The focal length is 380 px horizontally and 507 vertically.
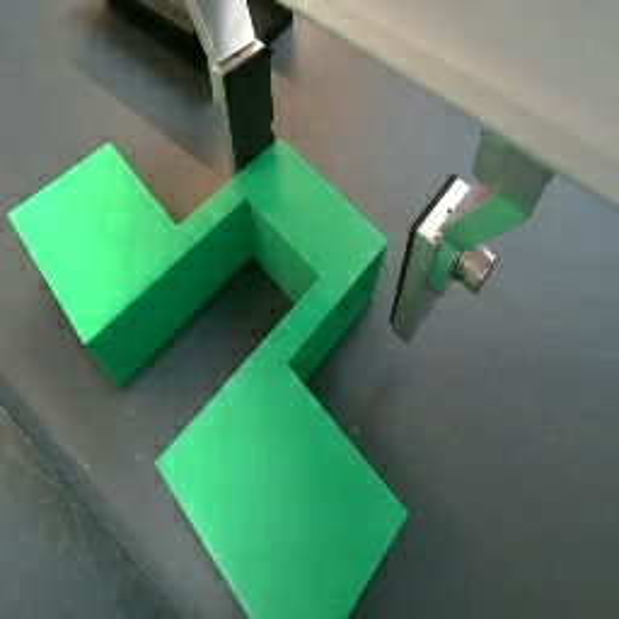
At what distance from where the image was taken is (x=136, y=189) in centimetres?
15.9

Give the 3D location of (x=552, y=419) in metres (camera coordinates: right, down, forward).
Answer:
(0.101, 0.034, 0.152)

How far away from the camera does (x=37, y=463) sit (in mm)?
129

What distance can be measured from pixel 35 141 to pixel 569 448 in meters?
0.281

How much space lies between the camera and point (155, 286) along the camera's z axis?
14.6cm

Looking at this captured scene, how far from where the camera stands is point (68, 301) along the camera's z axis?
0.137 m

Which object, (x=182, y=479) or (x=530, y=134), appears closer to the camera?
(x=530, y=134)

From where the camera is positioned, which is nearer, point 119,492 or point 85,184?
point 119,492

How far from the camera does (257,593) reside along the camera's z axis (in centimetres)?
9.9

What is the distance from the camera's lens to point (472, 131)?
218 millimetres

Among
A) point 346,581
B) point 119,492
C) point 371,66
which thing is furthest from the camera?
point 371,66

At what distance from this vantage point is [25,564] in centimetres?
10.8

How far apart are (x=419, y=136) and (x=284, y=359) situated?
140mm

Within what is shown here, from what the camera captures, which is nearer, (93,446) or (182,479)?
(182,479)

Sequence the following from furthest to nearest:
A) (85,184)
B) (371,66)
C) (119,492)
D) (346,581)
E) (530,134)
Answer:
(371,66)
(85,184)
(119,492)
(346,581)
(530,134)

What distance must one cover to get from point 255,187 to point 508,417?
5.05 inches

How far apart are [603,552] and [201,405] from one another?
0.500ft

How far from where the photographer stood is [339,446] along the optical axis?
0.119 meters

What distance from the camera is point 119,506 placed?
0.135m

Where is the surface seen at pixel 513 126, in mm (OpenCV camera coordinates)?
(35, -23, 63)

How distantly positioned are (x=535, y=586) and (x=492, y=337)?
0.238 feet

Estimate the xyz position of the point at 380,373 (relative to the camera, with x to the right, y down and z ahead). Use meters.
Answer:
(0.033, 0.020, 0.158)

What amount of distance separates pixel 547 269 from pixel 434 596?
127mm
